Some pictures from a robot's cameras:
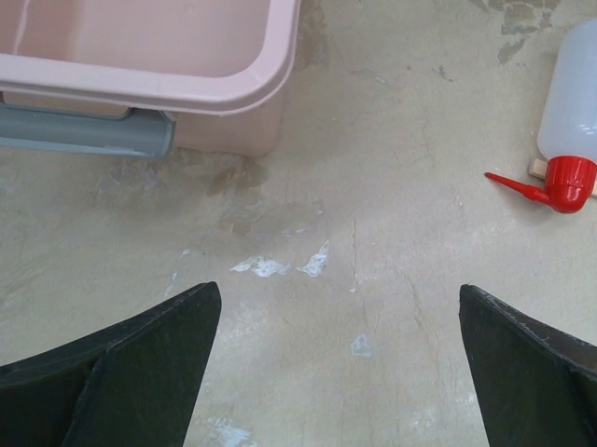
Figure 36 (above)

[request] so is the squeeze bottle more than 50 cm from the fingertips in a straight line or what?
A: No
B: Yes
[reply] A
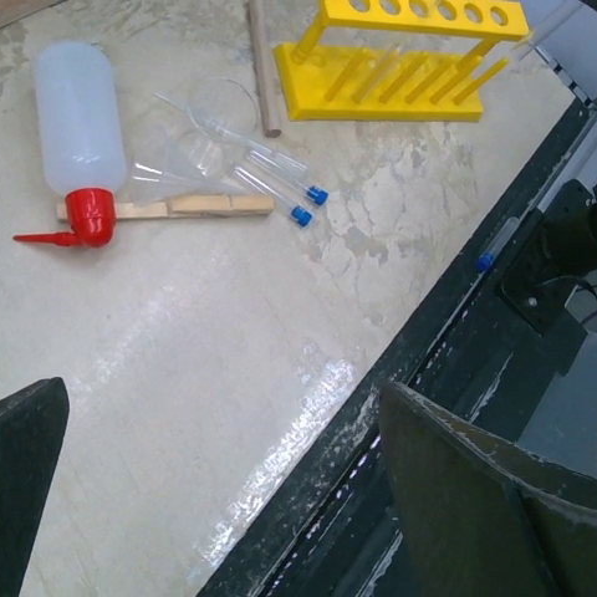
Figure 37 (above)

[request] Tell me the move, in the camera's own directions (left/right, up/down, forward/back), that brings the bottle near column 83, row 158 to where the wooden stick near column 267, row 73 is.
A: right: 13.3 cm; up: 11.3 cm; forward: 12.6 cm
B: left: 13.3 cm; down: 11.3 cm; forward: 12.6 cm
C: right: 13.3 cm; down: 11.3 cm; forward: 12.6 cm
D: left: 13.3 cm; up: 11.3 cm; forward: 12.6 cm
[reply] A
